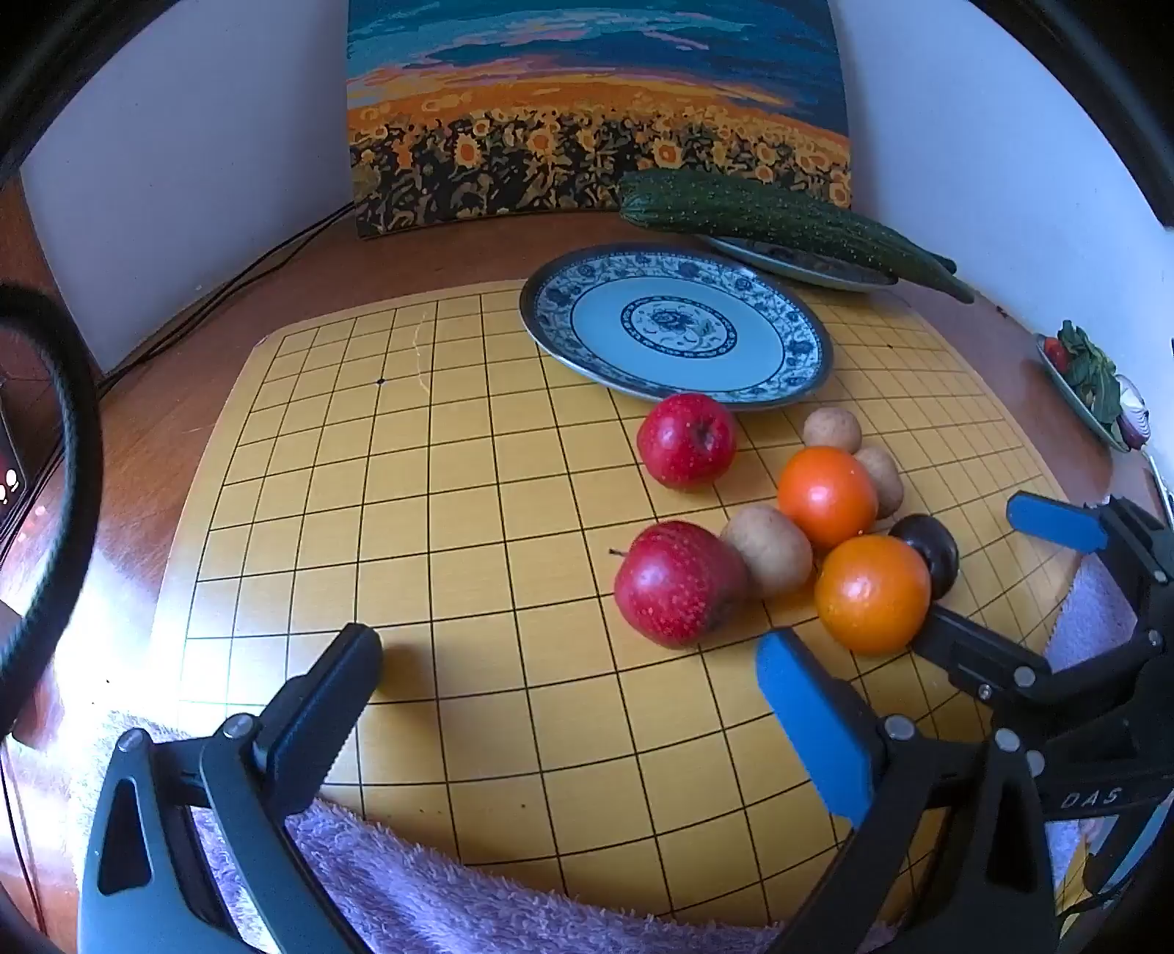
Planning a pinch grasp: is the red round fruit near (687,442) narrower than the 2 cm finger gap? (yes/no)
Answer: no
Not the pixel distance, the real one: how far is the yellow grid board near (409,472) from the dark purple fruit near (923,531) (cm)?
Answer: ~17.2 cm
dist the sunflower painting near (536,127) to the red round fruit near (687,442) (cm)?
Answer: ~34.0 cm
